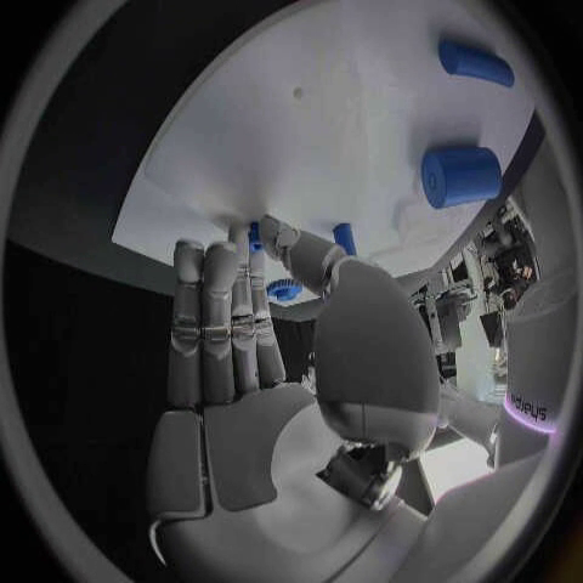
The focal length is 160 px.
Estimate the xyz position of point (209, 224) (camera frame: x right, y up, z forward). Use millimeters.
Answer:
(-68, 47, 130)

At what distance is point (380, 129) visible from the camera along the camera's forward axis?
68 millimetres

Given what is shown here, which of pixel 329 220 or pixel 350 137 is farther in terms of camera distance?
pixel 329 220

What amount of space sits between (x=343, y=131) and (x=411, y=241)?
176 millimetres

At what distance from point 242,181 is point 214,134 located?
0.03m

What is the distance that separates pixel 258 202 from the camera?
0.348 ft

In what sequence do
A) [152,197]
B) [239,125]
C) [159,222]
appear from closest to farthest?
[239,125], [152,197], [159,222]

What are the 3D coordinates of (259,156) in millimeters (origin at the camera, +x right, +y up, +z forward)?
(-15, 60, 78)

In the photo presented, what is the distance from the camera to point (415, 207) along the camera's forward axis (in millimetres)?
124

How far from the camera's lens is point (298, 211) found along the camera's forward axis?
12.1 centimetres

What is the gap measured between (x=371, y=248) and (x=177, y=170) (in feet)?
0.70

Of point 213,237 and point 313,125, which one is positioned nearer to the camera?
point 313,125

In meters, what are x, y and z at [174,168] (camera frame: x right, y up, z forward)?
(-0.062, 0.054, 0.068)

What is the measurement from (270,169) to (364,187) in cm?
7.4

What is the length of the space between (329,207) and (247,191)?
0.212 ft

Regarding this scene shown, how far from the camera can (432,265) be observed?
0.29 metres

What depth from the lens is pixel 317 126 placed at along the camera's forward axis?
7.0cm

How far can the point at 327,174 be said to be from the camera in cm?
9.6

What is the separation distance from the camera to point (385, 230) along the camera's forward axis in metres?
0.16

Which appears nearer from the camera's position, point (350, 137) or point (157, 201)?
point (350, 137)

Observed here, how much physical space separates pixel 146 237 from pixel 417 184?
0.832 ft

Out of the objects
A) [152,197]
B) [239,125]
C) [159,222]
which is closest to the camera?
[239,125]

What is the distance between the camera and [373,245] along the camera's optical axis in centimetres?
19.1
